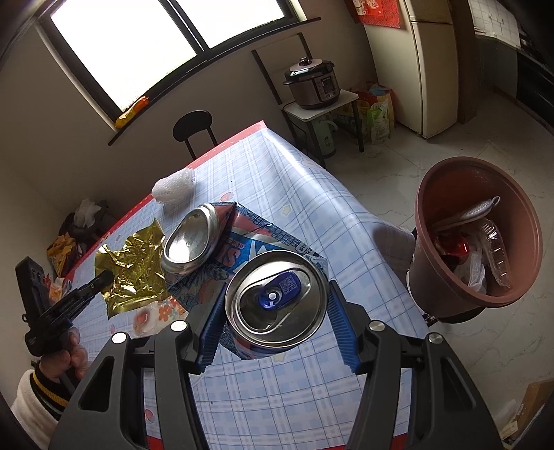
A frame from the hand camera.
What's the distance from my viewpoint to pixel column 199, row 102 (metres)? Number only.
1.058

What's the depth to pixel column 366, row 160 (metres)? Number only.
1.249

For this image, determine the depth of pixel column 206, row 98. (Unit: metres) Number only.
1.061

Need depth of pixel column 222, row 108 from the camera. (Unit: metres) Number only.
1.144

